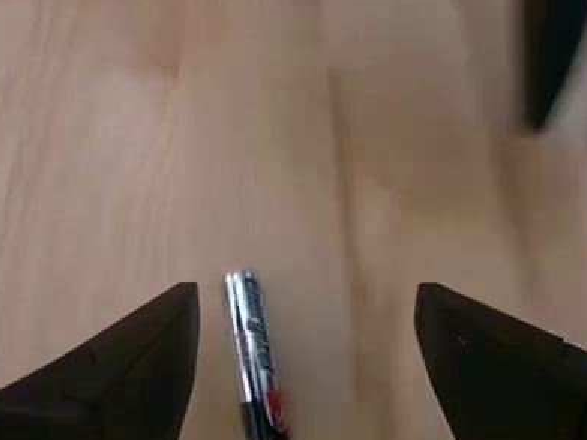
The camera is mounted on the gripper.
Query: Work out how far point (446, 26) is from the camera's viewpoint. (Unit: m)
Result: ~0.179 metres
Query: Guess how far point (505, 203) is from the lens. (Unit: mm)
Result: ~156 millimetres
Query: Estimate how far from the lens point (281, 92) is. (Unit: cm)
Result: ~16.2 centimetres
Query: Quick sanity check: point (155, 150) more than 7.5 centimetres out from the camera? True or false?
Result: True
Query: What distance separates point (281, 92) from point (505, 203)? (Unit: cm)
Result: ~8.0 centimetres
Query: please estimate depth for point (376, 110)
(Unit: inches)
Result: ~6.4 inches
